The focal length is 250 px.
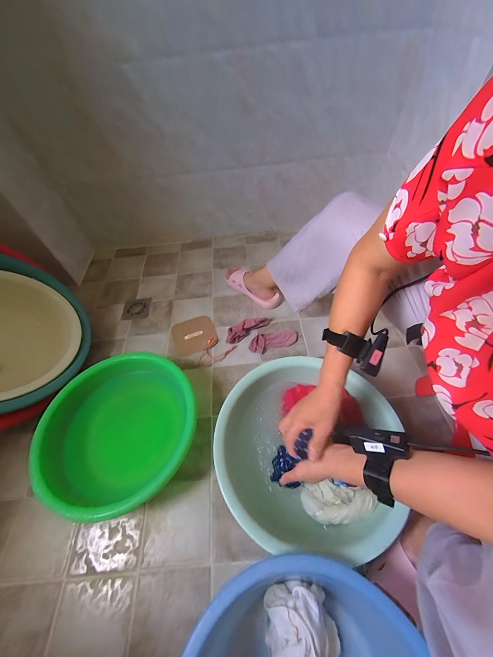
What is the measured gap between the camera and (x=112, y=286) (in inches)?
40.40

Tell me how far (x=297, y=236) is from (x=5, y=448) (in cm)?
96.5

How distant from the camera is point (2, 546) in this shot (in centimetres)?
56.1

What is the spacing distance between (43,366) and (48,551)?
1.604ft

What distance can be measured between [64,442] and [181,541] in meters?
0.35

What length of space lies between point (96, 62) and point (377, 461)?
3.742 feet

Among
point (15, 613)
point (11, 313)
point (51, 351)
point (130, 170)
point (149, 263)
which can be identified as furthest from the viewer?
point (149, 263)

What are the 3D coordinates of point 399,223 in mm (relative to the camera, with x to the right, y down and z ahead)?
(177, -122, 293)

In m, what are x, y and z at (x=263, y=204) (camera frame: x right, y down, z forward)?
(0.069, -0.497, 1.014)

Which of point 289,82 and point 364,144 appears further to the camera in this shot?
point 364,144

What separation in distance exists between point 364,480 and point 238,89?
3.432 ft

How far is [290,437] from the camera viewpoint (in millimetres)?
427

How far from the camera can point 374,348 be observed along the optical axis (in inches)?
16.33

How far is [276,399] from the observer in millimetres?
661

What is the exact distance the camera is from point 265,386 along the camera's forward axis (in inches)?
25.71

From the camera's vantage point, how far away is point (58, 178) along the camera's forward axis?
2.950 feet

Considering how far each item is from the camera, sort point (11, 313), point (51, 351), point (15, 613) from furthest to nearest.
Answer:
point (51, 351) > point (11, 313) > point (15, 613)

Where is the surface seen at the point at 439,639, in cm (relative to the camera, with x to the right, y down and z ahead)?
(21.2, 34.2, 27.7)

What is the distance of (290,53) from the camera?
2.349 feet

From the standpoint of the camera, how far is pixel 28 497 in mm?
612

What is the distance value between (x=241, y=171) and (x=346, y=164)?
1.274ft

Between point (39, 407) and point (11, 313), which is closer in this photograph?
point (39, 407)
